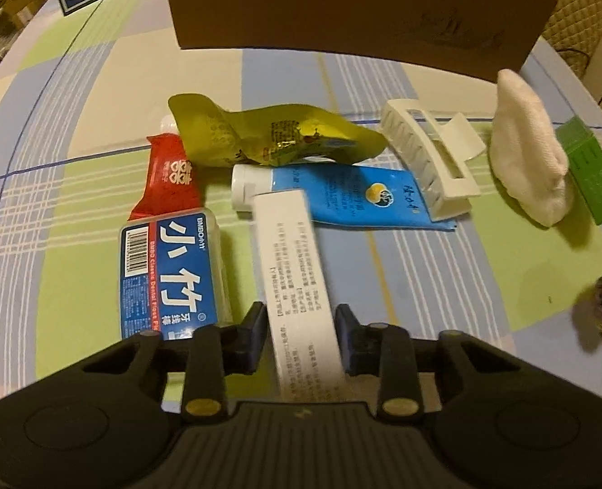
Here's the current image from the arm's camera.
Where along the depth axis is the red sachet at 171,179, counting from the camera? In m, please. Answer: Roughly 0.19 m
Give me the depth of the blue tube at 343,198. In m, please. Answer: Roughly 0.20 m
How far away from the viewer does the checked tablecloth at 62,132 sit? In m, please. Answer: Roughly 0.23 m
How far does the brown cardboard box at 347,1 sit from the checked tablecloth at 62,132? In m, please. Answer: Roughly 0.27 m
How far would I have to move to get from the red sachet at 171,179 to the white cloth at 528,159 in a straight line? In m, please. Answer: Roughly 0.23 m
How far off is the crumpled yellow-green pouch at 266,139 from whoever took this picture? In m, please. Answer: Roughly 0.17 m
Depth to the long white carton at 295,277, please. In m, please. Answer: Roughly 0.15 m
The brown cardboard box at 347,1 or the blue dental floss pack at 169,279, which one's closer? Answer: The blue dental floss pack
